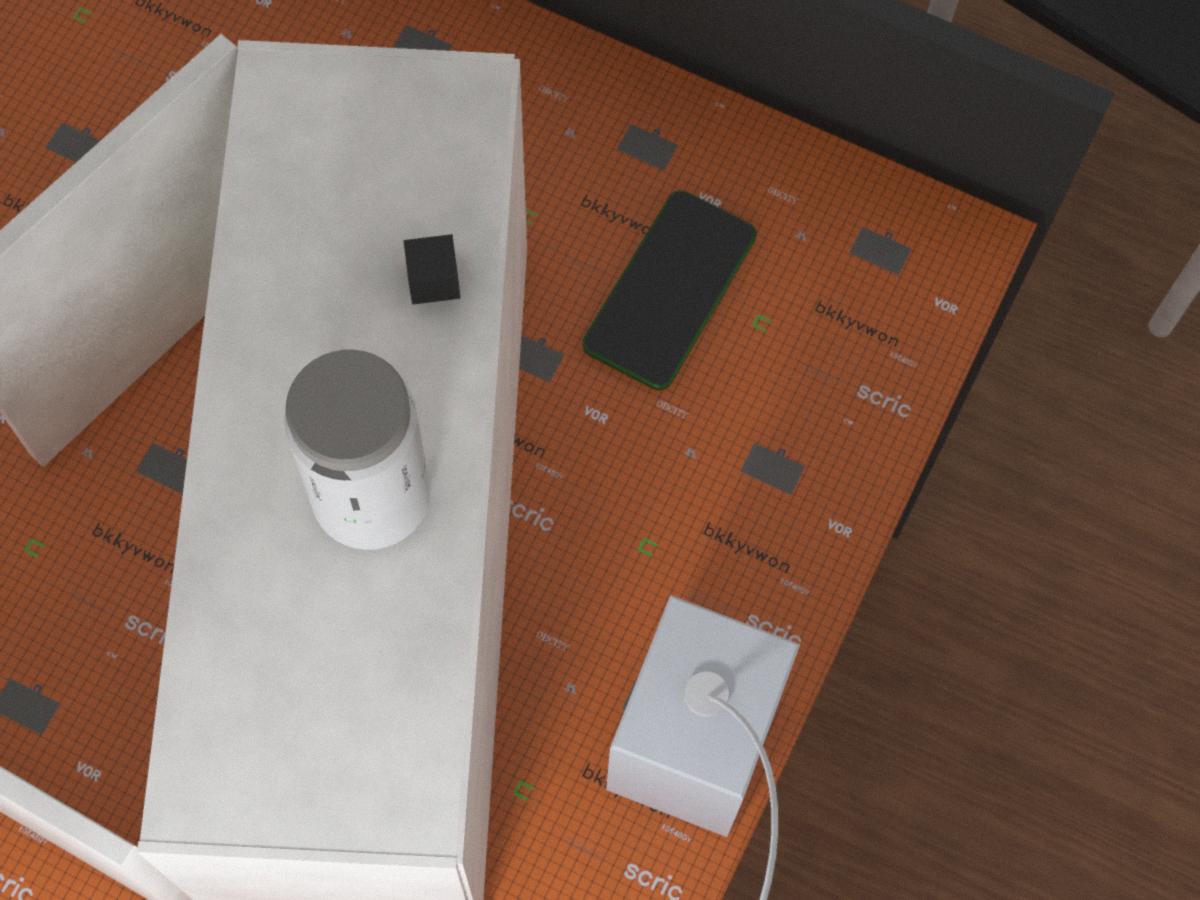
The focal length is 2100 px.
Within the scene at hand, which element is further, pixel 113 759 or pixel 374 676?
pixel 113 759

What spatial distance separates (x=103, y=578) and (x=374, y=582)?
14.47 inches

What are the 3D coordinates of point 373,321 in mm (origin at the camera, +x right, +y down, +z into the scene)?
(-138, -78, 1278)

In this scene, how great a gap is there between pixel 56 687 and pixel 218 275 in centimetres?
36.9

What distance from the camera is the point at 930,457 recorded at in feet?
7.07

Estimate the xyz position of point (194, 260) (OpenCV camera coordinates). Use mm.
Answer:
(-290, -136, 1503)

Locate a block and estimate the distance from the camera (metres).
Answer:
(432,269), 1.257 metres

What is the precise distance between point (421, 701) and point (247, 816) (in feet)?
0.38

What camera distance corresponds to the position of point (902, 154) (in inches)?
65.16

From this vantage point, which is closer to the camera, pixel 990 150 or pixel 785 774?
pixel 990 150

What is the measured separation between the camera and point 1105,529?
2414 mm

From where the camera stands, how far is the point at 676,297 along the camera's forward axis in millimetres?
1584

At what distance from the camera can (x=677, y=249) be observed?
1.60 m

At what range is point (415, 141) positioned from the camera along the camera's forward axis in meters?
1.32

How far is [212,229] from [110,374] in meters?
0.13

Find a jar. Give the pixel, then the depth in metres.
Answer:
(358,448), 1.093 metres

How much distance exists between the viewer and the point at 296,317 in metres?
1.28

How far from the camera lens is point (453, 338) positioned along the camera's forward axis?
1275mm
